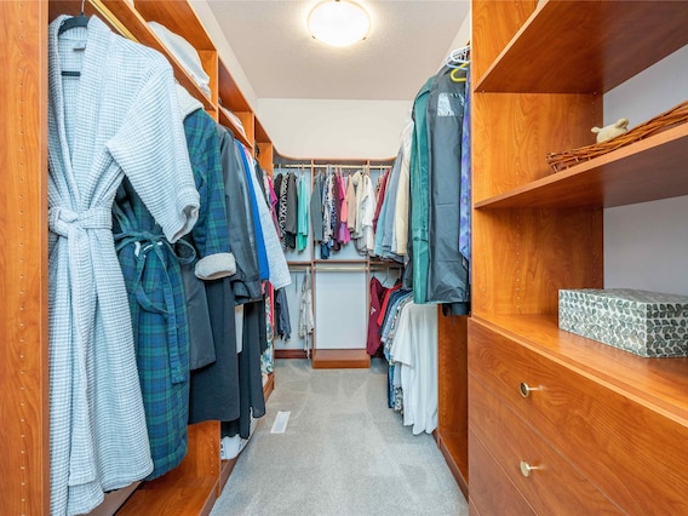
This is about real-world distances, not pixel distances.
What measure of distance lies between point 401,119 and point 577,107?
225cm

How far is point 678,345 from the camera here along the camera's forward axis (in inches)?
22.4

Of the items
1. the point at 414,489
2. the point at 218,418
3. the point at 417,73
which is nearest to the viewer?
the point at 218,418

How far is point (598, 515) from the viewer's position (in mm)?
473

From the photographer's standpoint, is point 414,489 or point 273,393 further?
point 273,393

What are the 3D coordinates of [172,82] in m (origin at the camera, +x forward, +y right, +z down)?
(0.84, -0.47, -0.48)

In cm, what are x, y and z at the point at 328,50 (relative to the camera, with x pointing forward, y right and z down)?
(230, -11, -156)

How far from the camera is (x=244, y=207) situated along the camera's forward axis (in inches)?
43.8

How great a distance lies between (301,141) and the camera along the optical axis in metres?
3.07

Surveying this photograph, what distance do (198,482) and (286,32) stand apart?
2.64 meters

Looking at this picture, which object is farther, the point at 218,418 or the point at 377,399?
the point at 377,399

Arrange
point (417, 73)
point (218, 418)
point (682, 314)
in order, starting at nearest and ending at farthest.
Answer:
point (682, 314)
point (218, 418)
point (417, 73)

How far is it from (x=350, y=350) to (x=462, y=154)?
2315 mm

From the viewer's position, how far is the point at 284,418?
1.89 m

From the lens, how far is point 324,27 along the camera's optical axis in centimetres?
187

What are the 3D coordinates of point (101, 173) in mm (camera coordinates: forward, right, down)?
(737, -575, -200)

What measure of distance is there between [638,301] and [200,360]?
1.12 metres

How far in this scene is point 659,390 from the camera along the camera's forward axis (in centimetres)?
43

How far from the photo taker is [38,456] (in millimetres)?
602

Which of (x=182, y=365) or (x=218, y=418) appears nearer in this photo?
(x=182, y=365)

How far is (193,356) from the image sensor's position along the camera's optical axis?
0.96m

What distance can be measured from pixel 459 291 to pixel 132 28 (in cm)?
134

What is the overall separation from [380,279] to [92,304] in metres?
2.53
